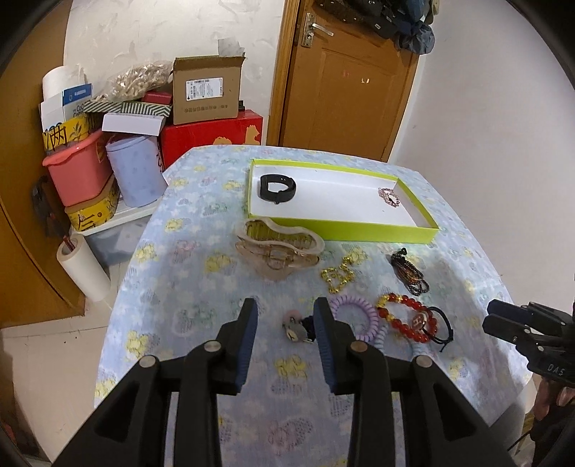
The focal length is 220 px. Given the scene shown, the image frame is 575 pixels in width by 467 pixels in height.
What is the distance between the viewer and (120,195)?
71.0 cm

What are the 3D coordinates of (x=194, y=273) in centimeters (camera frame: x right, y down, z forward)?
(-9.1, 2.7, 21.2)

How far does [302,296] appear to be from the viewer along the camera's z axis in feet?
0.69

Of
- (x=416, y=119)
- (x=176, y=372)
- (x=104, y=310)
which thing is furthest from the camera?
(x=416, y=119)

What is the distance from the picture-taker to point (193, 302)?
0.19m

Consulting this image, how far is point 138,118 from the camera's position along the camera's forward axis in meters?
0.48

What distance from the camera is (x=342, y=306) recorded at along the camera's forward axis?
0.21m

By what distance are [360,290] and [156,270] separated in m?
0.22

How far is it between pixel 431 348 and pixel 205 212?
31.9 centimetres

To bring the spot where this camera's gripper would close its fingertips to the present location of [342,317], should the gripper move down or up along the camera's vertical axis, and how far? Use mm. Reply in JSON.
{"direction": "down", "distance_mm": 32}

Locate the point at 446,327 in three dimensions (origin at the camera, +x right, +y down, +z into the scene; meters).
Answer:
(0.192, 0.095, 0.196)

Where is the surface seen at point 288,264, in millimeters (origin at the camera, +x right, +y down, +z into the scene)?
(4, 17, 210)

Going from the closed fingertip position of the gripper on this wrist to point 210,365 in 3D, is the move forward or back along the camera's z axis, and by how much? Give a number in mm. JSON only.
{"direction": "back", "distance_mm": 62}

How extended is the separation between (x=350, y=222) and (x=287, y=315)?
131 millimetres

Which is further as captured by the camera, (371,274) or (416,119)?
(416,119)

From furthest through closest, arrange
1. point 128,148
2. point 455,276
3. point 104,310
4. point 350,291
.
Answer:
point 104,310, point 128,148, point 455,276, point 350,291

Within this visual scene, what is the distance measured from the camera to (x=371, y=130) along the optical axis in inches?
45.46

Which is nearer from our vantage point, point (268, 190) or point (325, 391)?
point (325, 391)

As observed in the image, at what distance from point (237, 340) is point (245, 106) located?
1.01 meters

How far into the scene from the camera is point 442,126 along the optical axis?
3.168 feet

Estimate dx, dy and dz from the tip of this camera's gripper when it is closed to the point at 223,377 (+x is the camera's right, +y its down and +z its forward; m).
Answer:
(-0.021, 0.011, -0.064)

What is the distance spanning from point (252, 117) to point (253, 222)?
70.9 centimetres

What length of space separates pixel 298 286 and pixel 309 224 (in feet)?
0.24

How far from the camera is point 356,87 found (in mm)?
901

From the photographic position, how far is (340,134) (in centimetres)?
110.1

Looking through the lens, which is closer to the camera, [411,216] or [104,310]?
[411,216]

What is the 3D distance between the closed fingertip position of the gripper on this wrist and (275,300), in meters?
0.07
